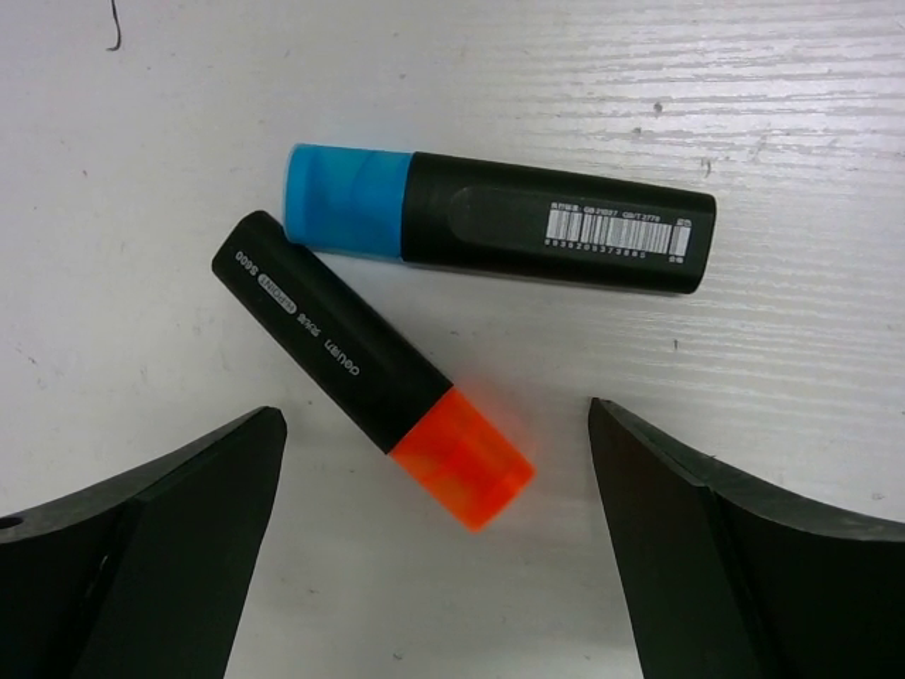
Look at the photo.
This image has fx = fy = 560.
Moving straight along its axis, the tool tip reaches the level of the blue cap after 4 cm.
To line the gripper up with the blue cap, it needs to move 2 cm to the left.
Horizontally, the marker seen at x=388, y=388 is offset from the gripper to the left.
